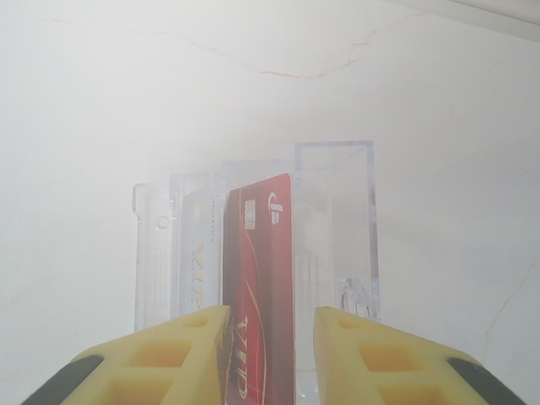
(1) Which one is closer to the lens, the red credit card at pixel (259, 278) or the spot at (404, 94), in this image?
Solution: The red credit card at pixel (259, 278)
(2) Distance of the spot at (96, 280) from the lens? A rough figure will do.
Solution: 19 cm
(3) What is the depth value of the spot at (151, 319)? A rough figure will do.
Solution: 18 cm
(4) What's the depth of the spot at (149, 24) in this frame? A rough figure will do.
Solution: 20 cm
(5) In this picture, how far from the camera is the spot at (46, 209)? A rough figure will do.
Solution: 19 cm
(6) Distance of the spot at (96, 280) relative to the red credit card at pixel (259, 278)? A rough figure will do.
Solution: 12 cm
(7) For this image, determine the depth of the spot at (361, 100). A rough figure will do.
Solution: 20 cm
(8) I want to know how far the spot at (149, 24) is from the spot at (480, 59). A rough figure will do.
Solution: 21 cm
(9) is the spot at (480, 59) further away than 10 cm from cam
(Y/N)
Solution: Y
